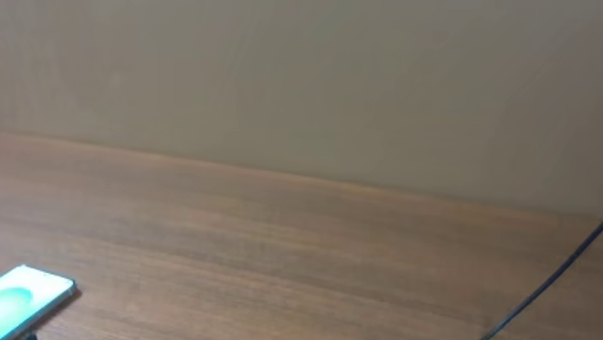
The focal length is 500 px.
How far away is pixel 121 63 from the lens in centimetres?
66.9

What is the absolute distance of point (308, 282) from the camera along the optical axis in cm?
43.3

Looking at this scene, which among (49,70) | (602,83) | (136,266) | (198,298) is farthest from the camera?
(49,70)

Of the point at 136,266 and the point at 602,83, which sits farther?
the point at 602,83

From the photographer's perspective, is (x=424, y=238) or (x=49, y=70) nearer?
(x=424, y=238)

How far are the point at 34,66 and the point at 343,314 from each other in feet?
1.936

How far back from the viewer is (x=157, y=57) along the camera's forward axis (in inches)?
25.61

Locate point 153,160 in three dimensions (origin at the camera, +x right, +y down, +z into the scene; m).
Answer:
(-0.206, -0.012, 0.676)

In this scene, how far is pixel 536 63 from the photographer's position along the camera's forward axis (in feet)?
1.759

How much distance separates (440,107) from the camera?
0.579m

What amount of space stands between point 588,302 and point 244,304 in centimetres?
29.2

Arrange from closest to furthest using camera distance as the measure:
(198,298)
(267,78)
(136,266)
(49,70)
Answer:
1. (198,298)
2. (136,266)
3. (267,78)
4. (49,70)

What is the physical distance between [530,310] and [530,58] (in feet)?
0.888

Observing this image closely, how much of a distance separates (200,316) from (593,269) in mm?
367

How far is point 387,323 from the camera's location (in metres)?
0.388

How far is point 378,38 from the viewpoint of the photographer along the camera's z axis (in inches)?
22.43

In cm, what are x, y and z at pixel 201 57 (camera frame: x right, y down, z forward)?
(-12.9, -14.5, 63.5)

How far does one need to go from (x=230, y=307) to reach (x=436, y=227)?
25.0cm

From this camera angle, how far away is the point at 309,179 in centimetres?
63.7

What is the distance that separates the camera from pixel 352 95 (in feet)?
1.972

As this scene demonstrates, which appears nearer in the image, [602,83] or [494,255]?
[494,255]

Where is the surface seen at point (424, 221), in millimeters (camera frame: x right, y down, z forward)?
(134, 57, 545)
